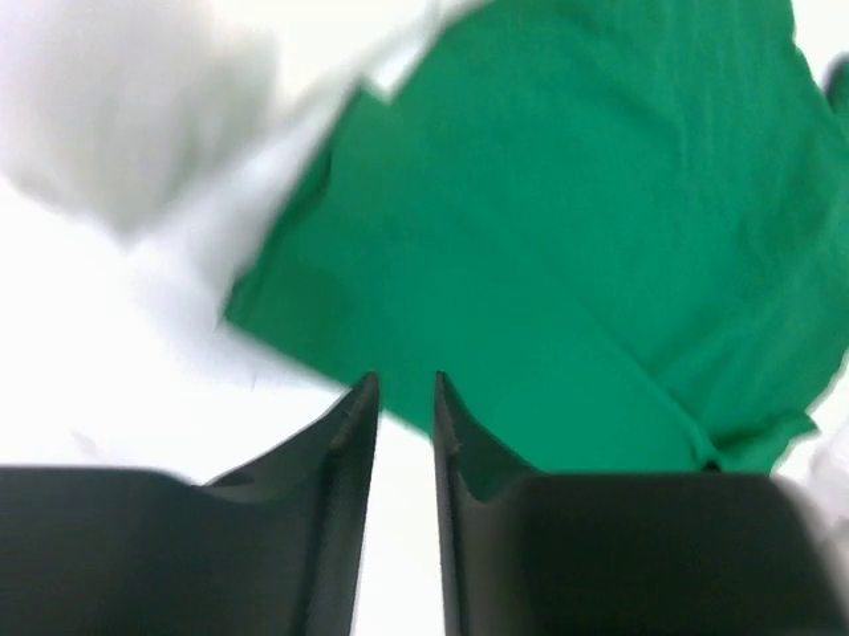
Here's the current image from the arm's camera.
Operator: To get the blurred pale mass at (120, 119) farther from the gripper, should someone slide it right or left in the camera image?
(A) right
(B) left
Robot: B
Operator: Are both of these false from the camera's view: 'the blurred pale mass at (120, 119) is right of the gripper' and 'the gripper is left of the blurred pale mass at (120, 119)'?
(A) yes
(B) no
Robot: A
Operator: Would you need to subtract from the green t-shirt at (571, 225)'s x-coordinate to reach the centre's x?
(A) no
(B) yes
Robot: B
